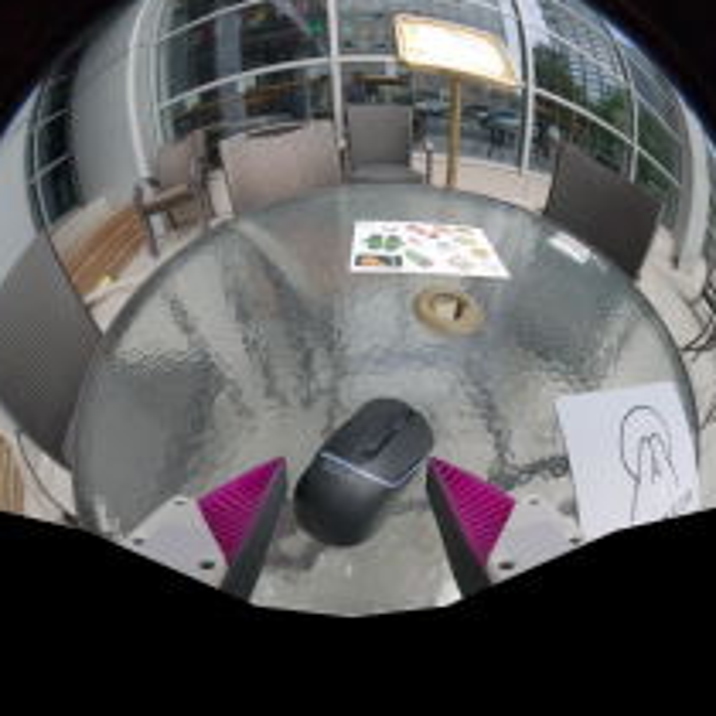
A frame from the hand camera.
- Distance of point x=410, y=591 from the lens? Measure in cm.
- 14.4 centimeters.
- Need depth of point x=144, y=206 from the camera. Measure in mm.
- 1704 millimeters.
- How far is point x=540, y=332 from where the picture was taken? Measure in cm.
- 28.8 centimeters.
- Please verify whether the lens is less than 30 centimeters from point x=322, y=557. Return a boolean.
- True
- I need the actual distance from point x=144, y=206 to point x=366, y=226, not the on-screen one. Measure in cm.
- 237.3 centimeters.
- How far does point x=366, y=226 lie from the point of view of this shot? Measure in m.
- 0.450 meters.
